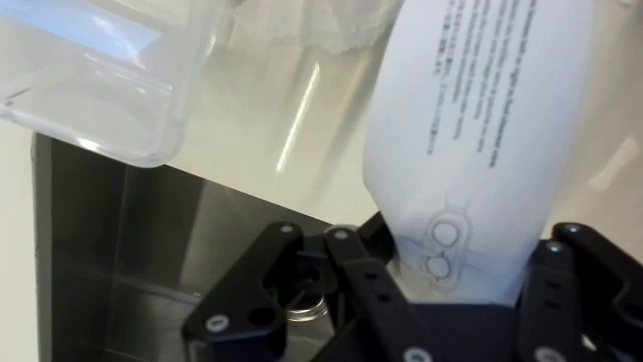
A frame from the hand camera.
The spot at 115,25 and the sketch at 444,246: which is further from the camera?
The spot at 115,25.
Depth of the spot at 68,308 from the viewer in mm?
461 mm.
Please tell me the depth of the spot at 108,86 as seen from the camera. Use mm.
173 mm.
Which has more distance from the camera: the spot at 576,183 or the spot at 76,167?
The spot at 76,167.
